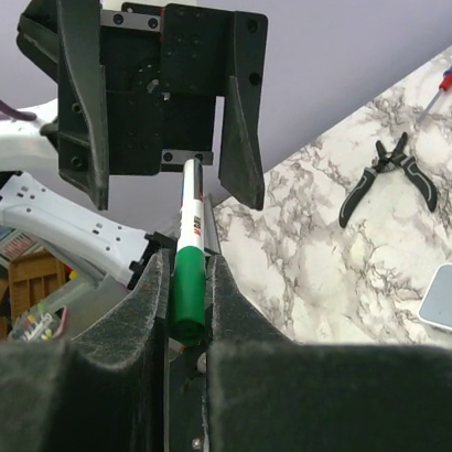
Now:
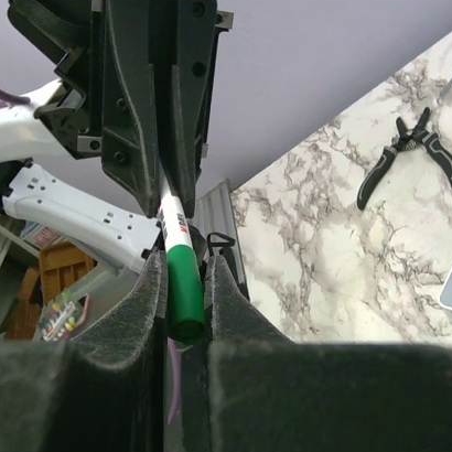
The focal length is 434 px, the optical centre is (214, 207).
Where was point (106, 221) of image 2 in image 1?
[95, 231]
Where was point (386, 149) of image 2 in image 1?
[366, 170]
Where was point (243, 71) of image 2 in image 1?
hidden
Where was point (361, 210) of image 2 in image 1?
[342, 227]
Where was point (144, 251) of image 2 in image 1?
[133, 263]
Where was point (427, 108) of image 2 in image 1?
[404, 133]
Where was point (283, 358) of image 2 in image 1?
on the gripper
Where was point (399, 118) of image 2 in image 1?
[379, 141]
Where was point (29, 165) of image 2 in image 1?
[19, 173]
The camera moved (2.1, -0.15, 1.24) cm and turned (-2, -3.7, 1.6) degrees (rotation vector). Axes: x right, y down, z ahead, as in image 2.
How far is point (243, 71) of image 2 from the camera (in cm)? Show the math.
Same point in image 1: hidden, so can't triangulate
Depth by eye: about 73.1 cm
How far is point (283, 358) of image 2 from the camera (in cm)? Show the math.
Same point in image 1: it moves with the camera, so can't triangulate
Depth by eye: about 3.2 cm
